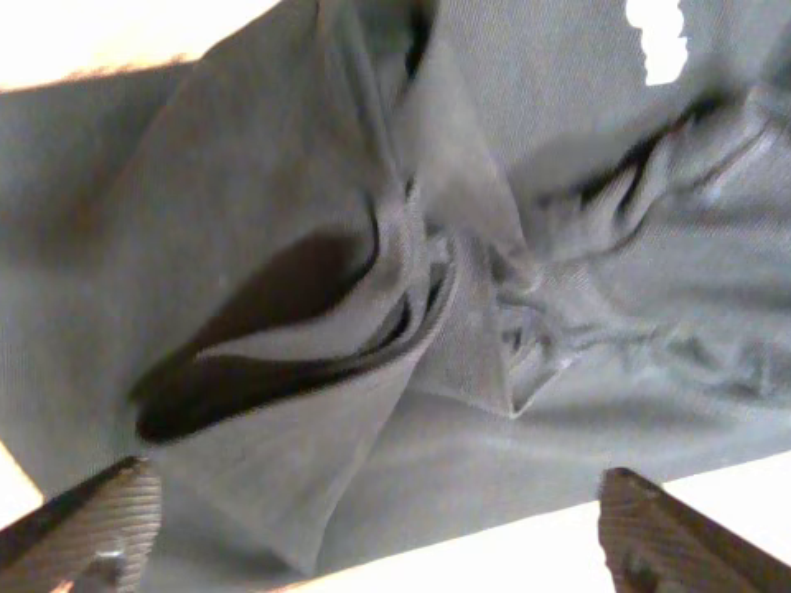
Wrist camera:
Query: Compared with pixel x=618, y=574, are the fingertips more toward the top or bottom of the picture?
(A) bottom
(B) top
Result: B
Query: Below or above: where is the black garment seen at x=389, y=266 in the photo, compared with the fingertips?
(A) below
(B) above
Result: B
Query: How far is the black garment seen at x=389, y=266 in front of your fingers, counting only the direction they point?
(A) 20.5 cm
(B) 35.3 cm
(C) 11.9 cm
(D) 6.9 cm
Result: D
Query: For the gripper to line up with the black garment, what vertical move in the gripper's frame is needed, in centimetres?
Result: Up 1.4 cm
